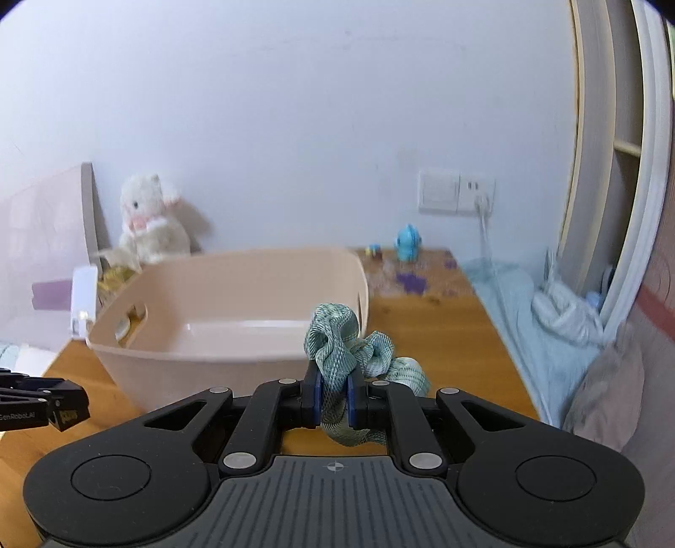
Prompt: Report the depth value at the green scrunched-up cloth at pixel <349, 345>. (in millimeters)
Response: It's about 142 millimeters away.

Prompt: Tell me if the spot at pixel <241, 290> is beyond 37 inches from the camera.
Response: Nope

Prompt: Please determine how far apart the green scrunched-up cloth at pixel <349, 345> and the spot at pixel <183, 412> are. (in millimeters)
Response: My estimate is 82 millimeters.

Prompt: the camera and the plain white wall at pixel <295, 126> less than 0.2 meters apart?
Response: Nope

